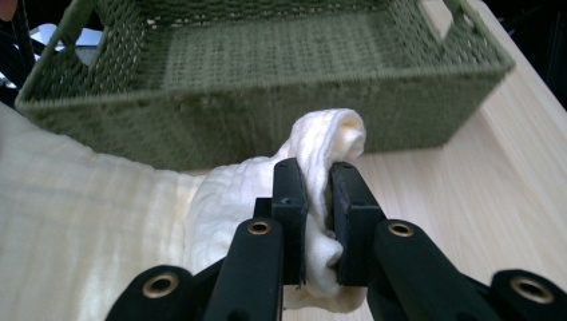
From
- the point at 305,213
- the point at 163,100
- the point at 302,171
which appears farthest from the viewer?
the point at 163,100

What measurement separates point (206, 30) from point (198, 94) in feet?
0.882

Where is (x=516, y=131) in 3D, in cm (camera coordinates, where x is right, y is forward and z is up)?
(27.5, 33.9, 3.4)

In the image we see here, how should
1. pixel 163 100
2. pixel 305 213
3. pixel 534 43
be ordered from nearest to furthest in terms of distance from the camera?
pixel 305 213 → pixel 163 100 → pixel 534 43

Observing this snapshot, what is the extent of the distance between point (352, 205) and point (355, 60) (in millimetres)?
367

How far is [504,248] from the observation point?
0.888ft

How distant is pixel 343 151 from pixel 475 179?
27.3 centimetres

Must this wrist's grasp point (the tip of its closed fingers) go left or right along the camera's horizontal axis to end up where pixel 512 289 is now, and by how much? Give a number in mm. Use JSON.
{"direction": "right", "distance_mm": 32}

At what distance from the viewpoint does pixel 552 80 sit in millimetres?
1079

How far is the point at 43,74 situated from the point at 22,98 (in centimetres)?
3.1

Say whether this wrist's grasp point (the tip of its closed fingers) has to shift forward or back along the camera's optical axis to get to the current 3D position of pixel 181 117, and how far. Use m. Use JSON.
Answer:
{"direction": "forward", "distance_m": 0.127}

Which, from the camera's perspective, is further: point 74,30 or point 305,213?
point 74,30

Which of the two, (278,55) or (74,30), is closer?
(74,30)

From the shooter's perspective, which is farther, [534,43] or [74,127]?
[534,43]

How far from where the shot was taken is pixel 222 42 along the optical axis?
0.424m

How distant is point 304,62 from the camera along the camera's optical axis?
1.314 ft

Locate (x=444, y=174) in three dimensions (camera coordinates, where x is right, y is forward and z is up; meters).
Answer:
(0.174, 0.311, -0.015)

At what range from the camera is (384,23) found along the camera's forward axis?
1.423ft

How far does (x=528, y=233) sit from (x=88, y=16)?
49.1 centimetres

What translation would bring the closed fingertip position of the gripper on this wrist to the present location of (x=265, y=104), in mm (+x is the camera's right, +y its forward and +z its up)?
(-23, 124, 51)

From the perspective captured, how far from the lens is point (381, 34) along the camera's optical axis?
42.3 centimetres

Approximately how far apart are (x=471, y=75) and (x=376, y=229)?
21.9 centimetres

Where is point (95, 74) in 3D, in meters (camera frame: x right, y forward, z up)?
(-0.199, 0.306, 0.091)

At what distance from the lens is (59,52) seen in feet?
0.834

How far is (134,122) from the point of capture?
9.40 inches

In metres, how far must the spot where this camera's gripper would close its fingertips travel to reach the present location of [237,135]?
0.166

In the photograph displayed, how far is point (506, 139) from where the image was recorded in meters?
0.333
